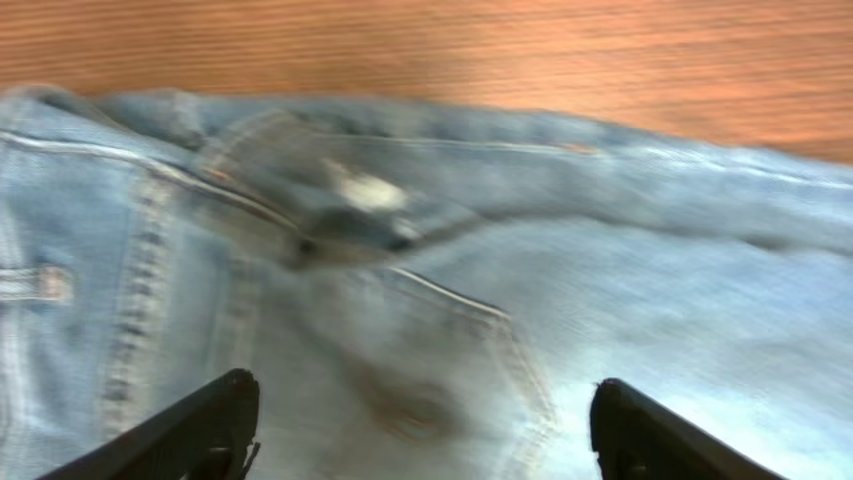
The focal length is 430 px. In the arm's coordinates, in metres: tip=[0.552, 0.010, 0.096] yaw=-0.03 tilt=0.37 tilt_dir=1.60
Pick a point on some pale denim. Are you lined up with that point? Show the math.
Pale denim: at (443, 260)
Going straight down, the gripper lands at: (430, 296)
Error right in the image ≈ 0.006 m
Error up in the image ≈ 0.016 m
Image right, in the arm's axes = (cos(yaw), sin(yaw)) = (cos(-0.03), sin(-0.03)) = (1.000, -0.030)
Image up, in the arm's axes = (-sin(yaw), cos(yaw)) = (0.030, 1.000)
Move = error right × image right + error up × image up = 0.006 × (1.000, -0.030) + 0.016 × (0.030, 1.000) = (0.006, 0.016) m
New position = tip + move = (0.552, 0.010) + (0.006, 0.016) = (0.558, 0.026) m
Distance to move = √(0.006² + 0.016²) = 0.017 m
Lined up (within 0.02 m)? 0.017 < 0.02, so yes
